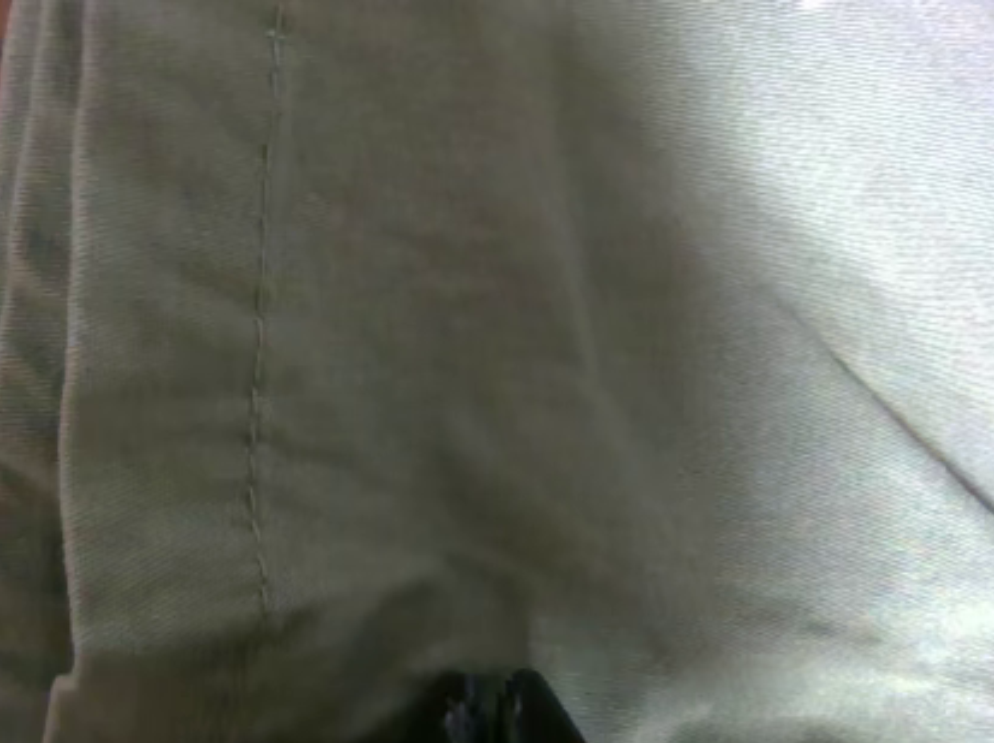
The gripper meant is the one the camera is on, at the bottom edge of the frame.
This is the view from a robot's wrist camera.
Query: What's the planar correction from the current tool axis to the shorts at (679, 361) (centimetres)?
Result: 2.6 cm right / 3.5 cm up
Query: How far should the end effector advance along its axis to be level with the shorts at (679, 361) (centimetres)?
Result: 2.7 cm
